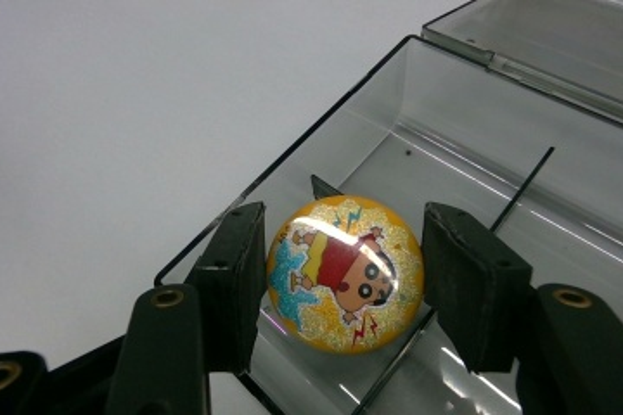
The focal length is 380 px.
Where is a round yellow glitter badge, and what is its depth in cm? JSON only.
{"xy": [345, 263], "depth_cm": 9.0}
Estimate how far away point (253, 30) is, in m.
0.23
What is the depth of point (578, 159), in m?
0.13
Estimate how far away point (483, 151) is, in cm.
15.8
